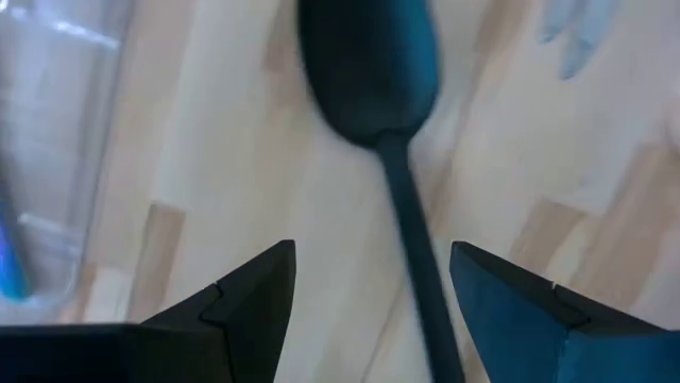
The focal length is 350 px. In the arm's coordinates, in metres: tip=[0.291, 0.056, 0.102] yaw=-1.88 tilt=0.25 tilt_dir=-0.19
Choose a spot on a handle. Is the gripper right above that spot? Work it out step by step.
Handle: at (413, 245)
Going straight down, the gripper lands at: (365, 209)
Offset right in the image ≈ 0.029 m
Offset up in the image ≈ -0.021 m
Image right, in the arm's axes = (cos(yaw), sin(yaw)) = (cos(-1.88), sin(-1.88)) = (-0.304, -0.953)
Image up, in the arm's axes = (-sin(yaw), cos(yaw)) = (0.953, -0.304)
Move = offset right * image right + offset up * image up = 0.029 * (-0.304, -0.953) + (-0.021) * (0.953, -0.304) = (-0.029, -0.021) m
Goal = tip + move = (0.291, 0.056) + (-0.029, -0.021) = (0.262, 0.035) m
Distance to move = sqrt((-0.029)^2 + (-0.021)^2) = 0.036 m
Lined up (within 0.02 m)? 0.036 >= 0.02, so no
